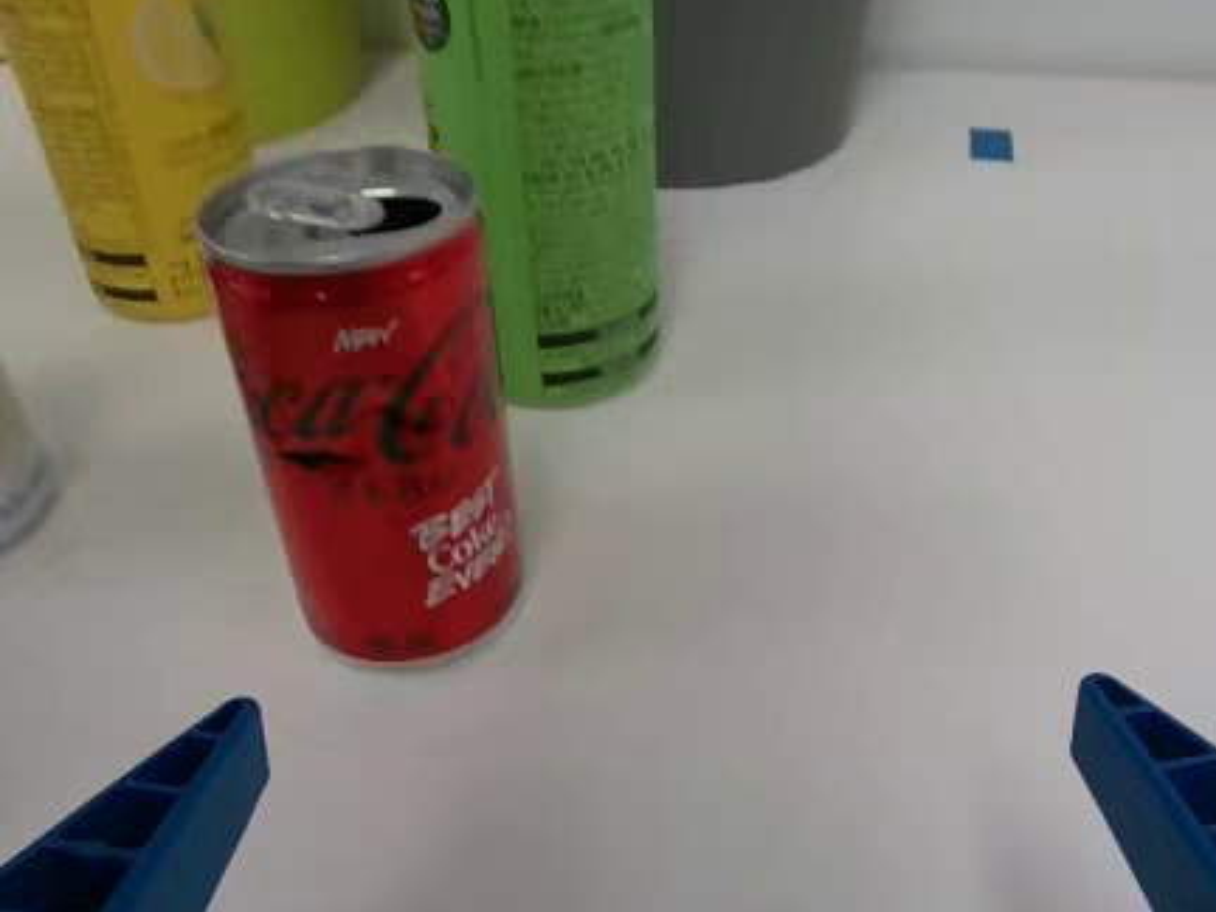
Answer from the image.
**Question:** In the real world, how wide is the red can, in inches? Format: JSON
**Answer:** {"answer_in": 1.9}

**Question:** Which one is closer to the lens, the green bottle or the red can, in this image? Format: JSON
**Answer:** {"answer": "red can"}

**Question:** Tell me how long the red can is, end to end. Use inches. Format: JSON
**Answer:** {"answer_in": 4.4}

